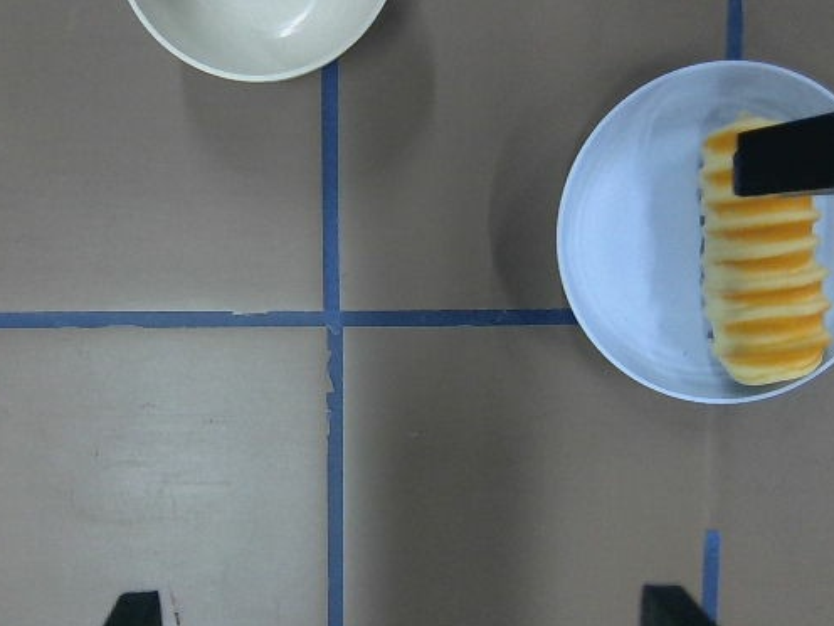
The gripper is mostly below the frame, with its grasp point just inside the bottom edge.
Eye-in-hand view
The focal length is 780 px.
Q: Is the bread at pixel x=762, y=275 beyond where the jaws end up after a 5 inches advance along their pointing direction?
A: Yes
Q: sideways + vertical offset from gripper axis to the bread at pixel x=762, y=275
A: Right by 9 inches / up by 2 inches
